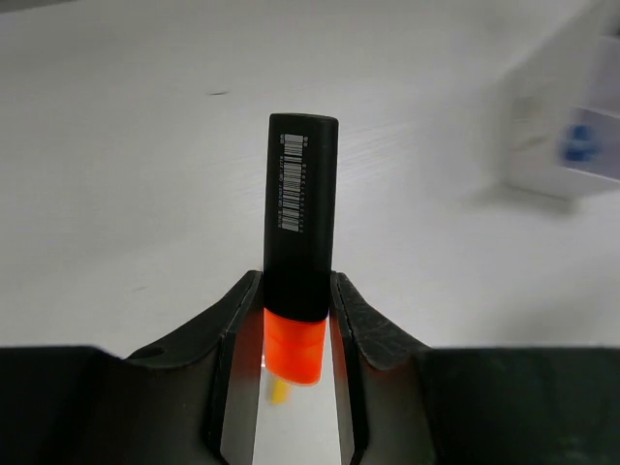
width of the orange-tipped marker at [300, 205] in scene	2 cm
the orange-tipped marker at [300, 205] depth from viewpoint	12 cm
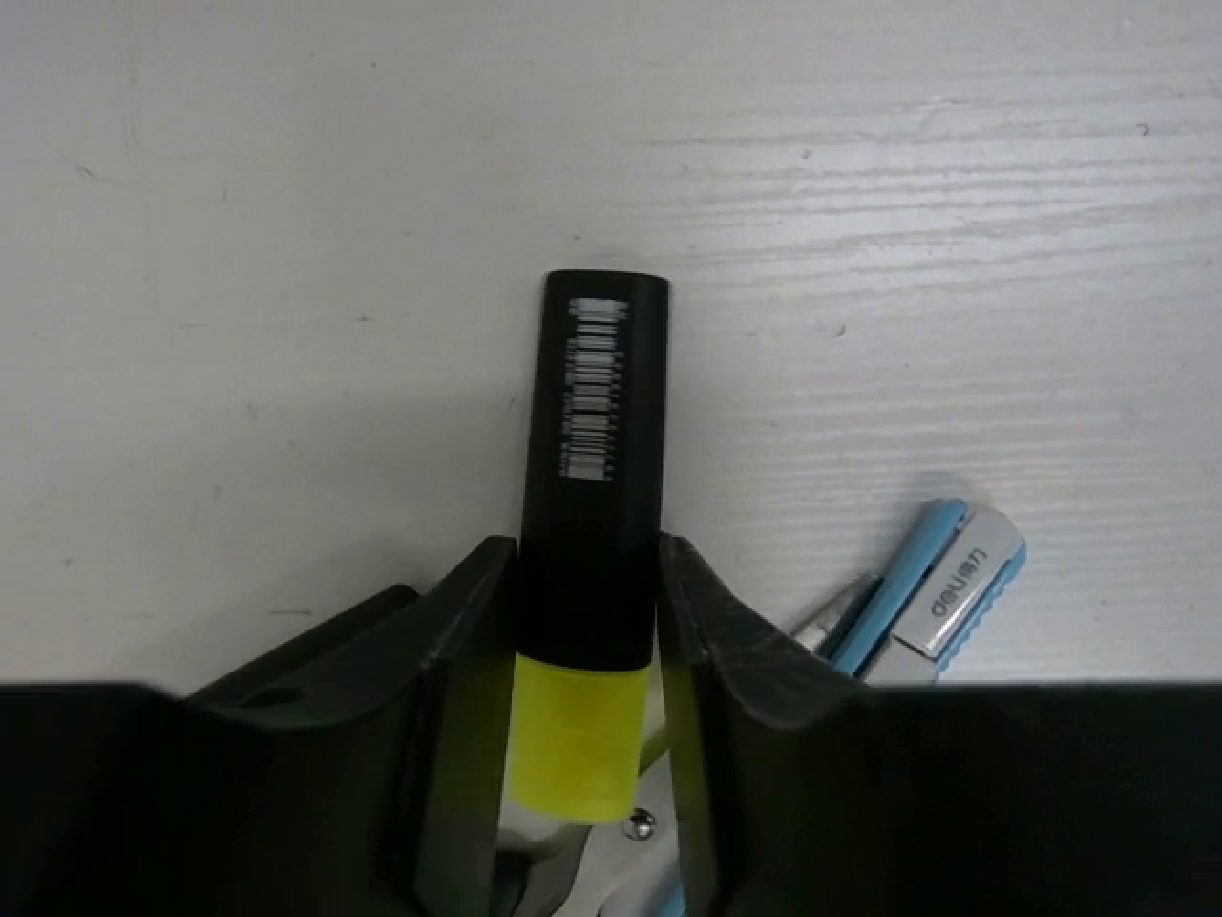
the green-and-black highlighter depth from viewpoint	13 cm
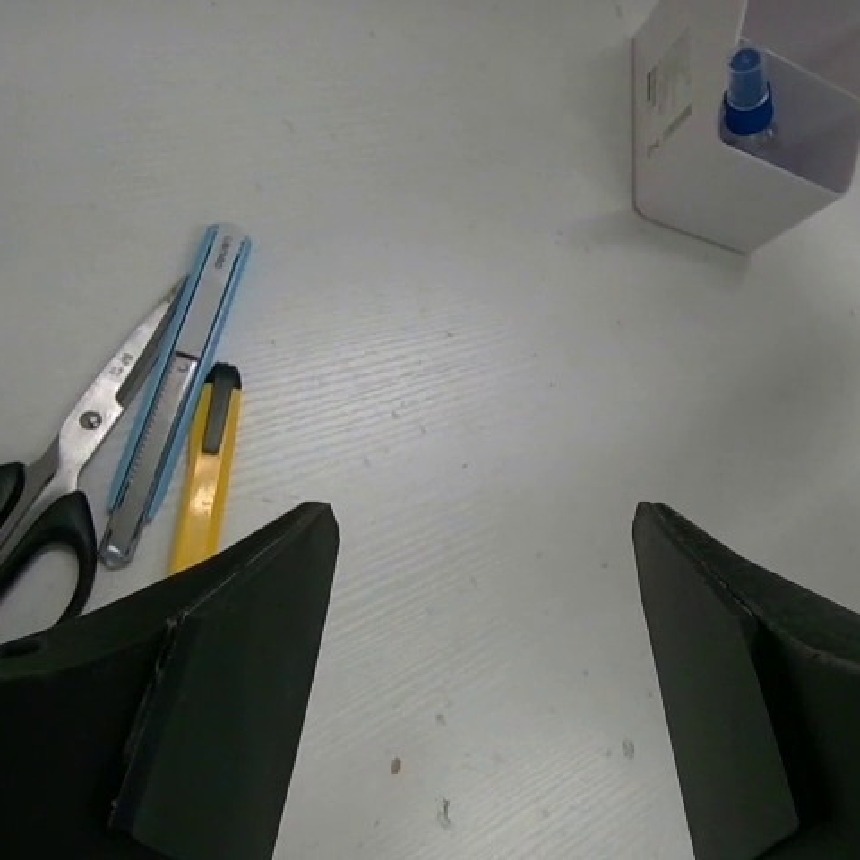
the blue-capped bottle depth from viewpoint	34 cm
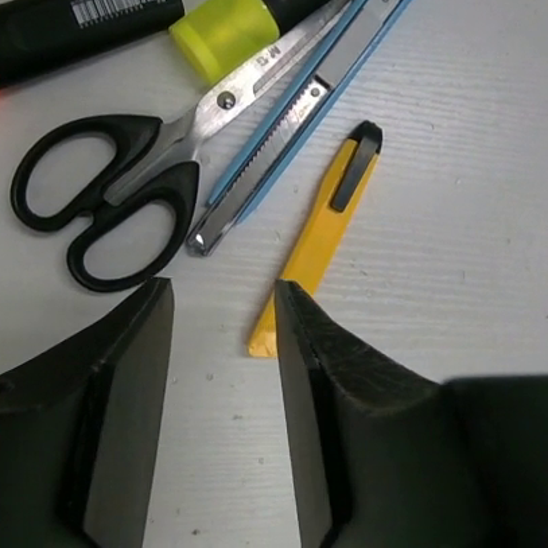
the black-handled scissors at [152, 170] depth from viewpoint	20 cm
